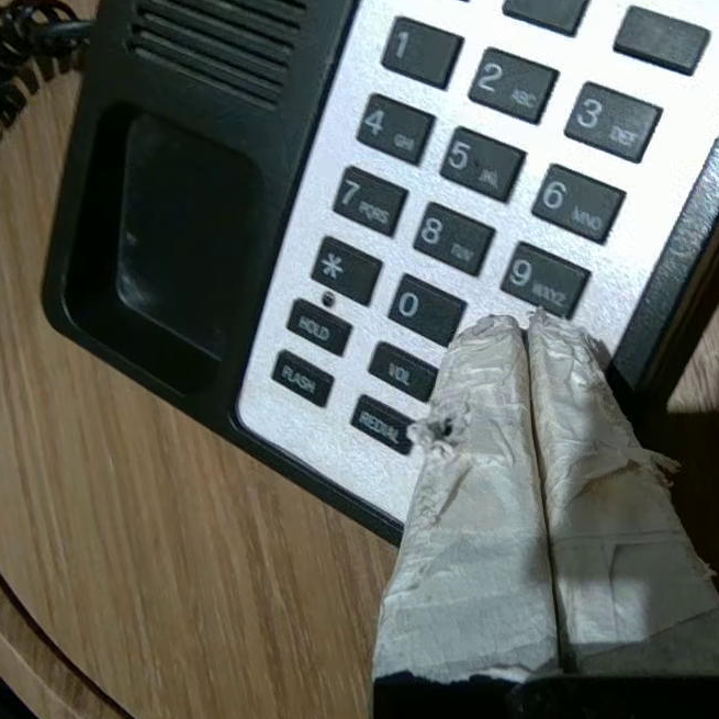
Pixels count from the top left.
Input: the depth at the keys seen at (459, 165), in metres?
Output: Around 0.135 metres.
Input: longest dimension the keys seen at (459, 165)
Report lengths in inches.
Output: Around 0.6 inches, longest side.
